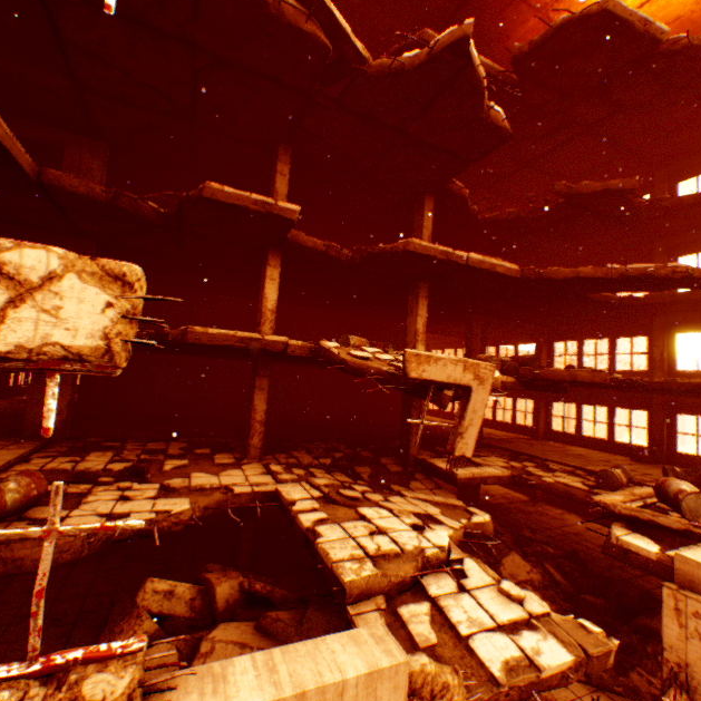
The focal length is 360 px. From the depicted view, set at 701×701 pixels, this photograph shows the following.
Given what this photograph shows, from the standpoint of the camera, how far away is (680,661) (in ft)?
16.4

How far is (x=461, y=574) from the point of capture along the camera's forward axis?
509cm

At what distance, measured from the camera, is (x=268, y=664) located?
2.70 metres

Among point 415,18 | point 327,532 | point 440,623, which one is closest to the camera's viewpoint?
point 440,623

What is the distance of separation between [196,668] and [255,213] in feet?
24.8

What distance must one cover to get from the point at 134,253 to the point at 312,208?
252 inches

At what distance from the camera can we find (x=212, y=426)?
45.5ft

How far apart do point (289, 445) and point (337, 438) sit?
7.46 feet

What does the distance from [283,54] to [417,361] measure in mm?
6799

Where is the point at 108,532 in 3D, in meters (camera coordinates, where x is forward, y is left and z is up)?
(5.19, 3.51, -2.64)

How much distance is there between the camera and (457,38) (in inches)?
264

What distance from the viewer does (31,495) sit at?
5247 millimetres

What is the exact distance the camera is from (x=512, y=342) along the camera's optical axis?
2037 cm

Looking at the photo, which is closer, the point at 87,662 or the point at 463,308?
the point at 87,662

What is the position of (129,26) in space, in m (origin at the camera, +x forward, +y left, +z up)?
(6.85, 4.26, 6.26)

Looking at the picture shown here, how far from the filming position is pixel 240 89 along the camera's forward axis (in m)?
8.30

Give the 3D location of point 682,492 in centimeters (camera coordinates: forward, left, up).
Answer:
(601, -558, -238)

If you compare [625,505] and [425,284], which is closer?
[625,505]

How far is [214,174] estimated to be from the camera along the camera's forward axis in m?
11.9

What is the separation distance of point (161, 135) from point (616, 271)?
13.0 m

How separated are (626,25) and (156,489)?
47.7 ft

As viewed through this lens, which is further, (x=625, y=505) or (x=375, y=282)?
(x=375, y=282)

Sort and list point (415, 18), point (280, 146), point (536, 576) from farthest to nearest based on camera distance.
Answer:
1. point (415, 18)
2. point (280, 146)
3. point (536, 576)
